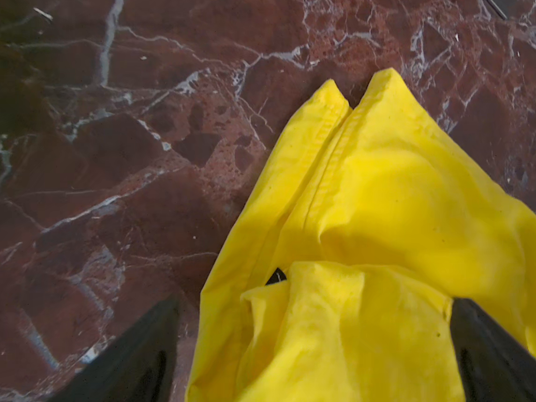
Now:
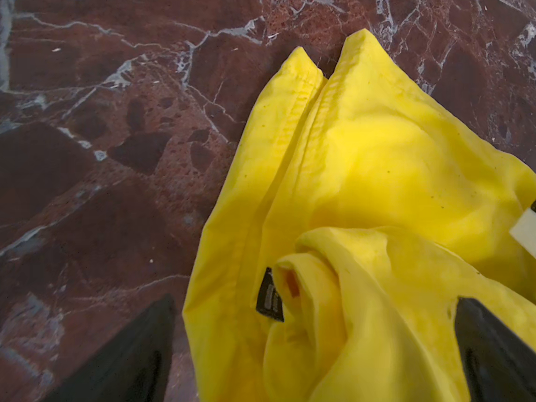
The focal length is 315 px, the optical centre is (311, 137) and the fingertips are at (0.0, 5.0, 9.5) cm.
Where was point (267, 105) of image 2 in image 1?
[296, 128]
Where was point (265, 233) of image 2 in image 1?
[281, 237]
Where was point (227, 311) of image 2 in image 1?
[234, 299]
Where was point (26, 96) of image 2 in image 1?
[118, 92]
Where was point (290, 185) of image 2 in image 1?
[307, 200]
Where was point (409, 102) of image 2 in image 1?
[425, 139]
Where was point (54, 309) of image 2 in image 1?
[119, 261]
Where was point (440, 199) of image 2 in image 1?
[441, 231]
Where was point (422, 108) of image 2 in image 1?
[436, 146]
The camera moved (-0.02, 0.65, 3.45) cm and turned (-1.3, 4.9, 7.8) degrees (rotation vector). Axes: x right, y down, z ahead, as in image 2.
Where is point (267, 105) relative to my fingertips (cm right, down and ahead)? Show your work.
Match in image 1: (296, 128)
Lens distortion: small, but non-square pixels can throw off triangulation
Estimated depth ≈ 21.5 cm
Right of the camera ≈ -3.1 cm
Down from the camera ≈ -2.0 cm
Offset = (right, down, depth) - fingertips = (-3.1, -2.0, 21.5) - (0.0, 5.0, 9.5) = (-3.1, -7.0, 12.0) cm
Between the fingers? no
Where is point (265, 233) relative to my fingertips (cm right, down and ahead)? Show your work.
Match in image 1: (281, 237)
Lens distortion: small
Without the rotation = (281, 237) rotated by (1.3, -4.9, -7.8) degrees = (267, 235)
Disparity in x = 267 - 265 = 2 px, too small to triangulate
Estimated depth ≈ 18.9 cm
Right of the camera ≈ -2.8 cm
Down from the camera ≈ 5.4 cm
Offset = (right, down, depth) - fingertips = (-2.8, 5.4, 18.9) - (0.0, 5.0, 9.5) = (-2.8, 0.4, 9.4) cm
Between the fingers? no
